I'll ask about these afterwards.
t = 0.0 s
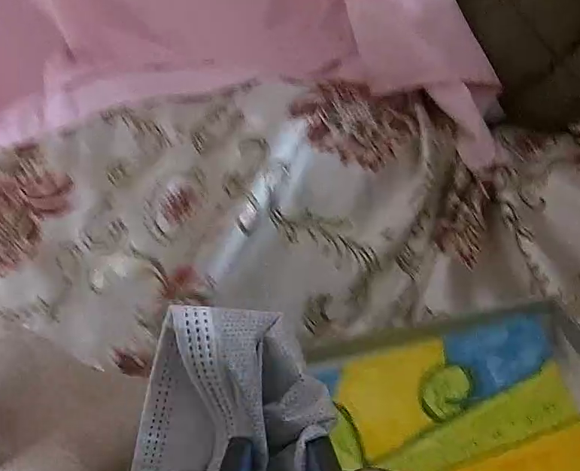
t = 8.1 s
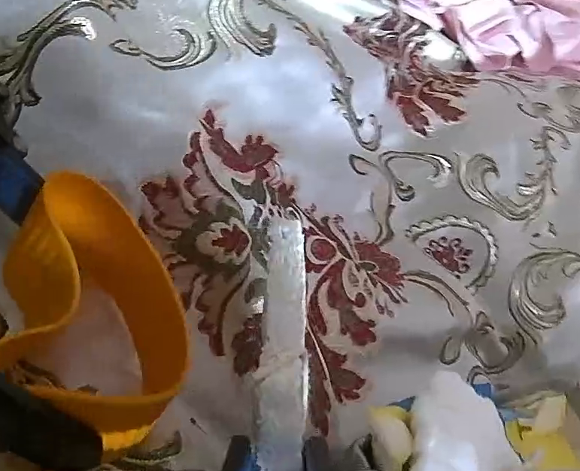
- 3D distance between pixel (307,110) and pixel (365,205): 2.9 inches
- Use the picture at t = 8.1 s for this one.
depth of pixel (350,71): 14.9 inches
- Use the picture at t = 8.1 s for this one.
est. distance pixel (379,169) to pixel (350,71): 2.8 inches
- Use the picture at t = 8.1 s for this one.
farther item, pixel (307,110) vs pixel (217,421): pixel (307,110)
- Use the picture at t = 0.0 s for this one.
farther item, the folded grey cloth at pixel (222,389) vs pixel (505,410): pixel (505,410)
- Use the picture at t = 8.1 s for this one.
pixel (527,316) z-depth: 15.1 inches
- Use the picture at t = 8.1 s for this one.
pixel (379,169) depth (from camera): 15.4 inches
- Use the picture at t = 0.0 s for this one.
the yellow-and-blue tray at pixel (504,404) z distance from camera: 11.8 inches
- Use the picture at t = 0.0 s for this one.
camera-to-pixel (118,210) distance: 20.2 inches
